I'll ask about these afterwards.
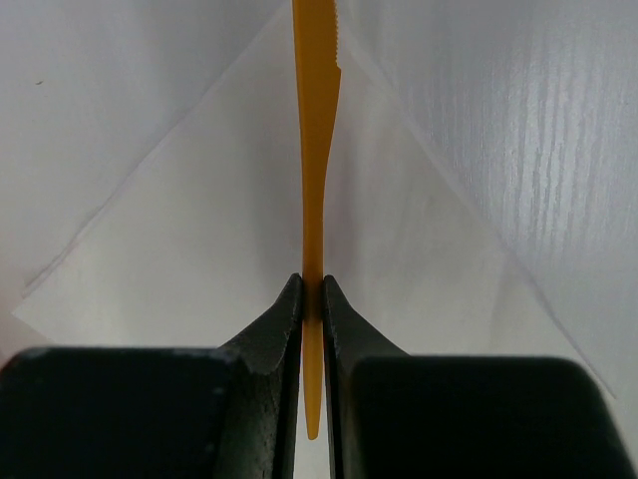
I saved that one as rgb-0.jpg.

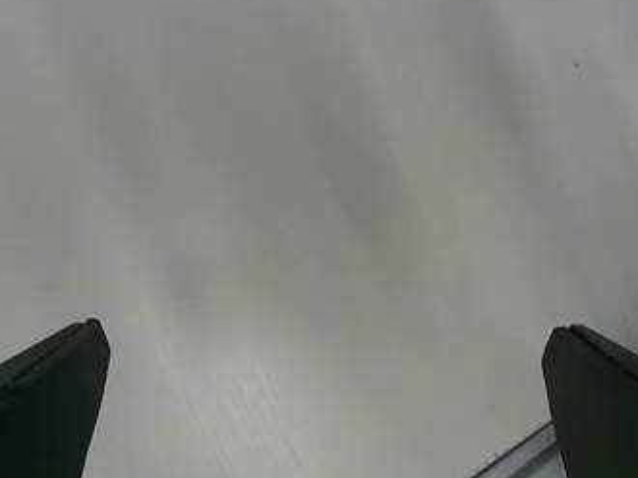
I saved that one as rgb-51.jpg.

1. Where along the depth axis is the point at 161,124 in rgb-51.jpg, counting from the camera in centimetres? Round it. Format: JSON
{"result_cm": 40}
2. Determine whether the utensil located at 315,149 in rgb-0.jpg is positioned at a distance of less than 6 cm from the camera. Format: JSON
{"result": false}
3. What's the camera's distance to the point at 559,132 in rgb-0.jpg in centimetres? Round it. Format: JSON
{"result_cm": 12}
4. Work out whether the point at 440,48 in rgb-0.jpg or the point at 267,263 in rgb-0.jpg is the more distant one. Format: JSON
{"result": "point at 267,263 in rgb-0.jpg"}
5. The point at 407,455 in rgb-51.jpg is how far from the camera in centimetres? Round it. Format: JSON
{"result_cm": 44}
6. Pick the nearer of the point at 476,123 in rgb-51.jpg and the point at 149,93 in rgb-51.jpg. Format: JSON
{"result": "point at 149,93 in rgb-51.jpg"}
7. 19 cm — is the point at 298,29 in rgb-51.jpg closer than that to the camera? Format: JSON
{"result": false}
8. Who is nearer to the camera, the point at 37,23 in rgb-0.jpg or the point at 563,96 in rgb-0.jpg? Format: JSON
{"result": "point at 563,96 in rgb-0.jpg"}
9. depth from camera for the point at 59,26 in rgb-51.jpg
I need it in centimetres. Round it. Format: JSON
{"result_cm": 38}
